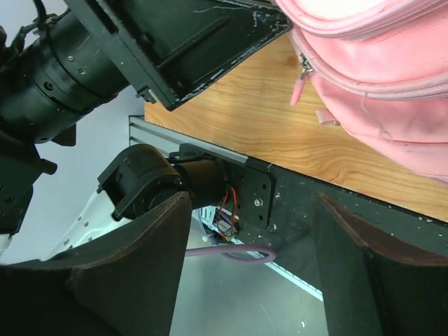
Within 4.2 cm, is the end effector aimed at the bag at (432, 77)? True or false?
false
Tool tip moves 0.9 cm along its heading. Still short of the bag at (432, 77) afterwards? True or false?
true
